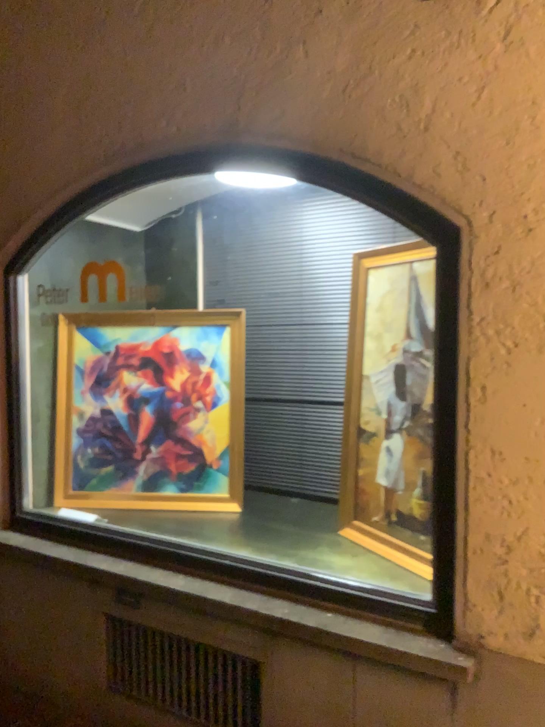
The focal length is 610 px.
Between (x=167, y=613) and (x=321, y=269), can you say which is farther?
(x=321, y=269)

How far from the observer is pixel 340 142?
1769mm

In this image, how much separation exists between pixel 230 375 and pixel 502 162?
1714 mm

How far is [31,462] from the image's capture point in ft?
8.83

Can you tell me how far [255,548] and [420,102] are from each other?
1.51m

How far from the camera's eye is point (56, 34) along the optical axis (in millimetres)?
2340

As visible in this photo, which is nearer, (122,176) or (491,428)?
(491,428)

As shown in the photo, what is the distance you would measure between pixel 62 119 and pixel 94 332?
37.0 inches

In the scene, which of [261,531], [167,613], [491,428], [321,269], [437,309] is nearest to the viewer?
[491,428]

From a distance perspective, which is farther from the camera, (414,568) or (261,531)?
(261,531)

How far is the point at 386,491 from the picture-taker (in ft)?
7.46

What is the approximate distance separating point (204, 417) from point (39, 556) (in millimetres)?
883

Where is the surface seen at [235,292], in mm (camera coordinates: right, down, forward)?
(-182, -321, 3129)

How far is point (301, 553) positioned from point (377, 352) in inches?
30.8

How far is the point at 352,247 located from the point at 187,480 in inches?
51.0

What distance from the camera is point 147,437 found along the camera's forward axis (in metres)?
2.84

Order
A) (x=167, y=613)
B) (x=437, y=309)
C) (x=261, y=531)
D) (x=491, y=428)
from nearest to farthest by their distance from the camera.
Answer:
(x=491, y=428) → (x=437, y=309) → (x=167, y=613) → (x=261, y=531)

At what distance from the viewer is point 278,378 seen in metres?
3.03

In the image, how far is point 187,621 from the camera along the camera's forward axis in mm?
2111

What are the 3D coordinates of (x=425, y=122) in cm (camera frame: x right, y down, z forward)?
(41, -62, 164)

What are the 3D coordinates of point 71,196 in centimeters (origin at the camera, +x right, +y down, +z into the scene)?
(-76, -61, 233)

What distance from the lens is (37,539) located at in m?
2.48

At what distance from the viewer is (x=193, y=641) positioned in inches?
83.6
